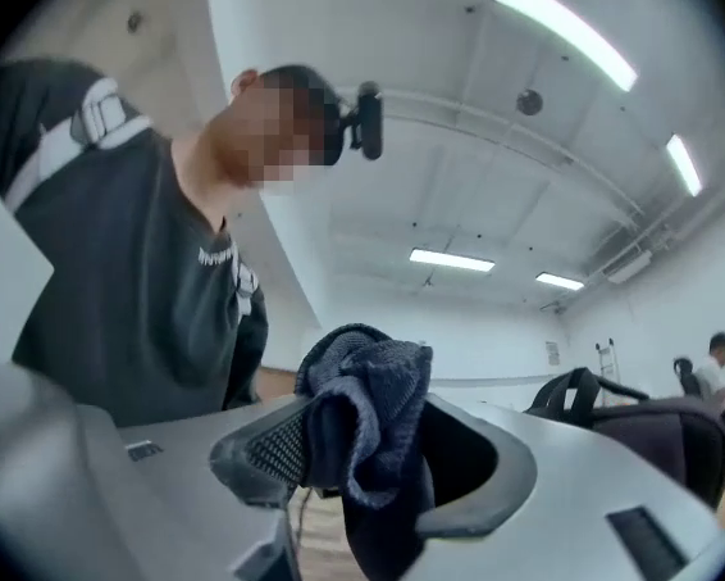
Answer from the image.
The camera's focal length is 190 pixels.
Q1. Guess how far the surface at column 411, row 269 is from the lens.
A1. 373.4 cm.

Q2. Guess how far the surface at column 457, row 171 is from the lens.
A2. 204.9 cm.

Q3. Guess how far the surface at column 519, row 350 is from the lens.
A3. 326.4 cm.

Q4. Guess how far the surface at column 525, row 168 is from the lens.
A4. 171.9 cm.

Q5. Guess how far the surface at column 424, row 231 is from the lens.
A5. 294.1 cm.

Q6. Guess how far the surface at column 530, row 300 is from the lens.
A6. 382.3 cm.

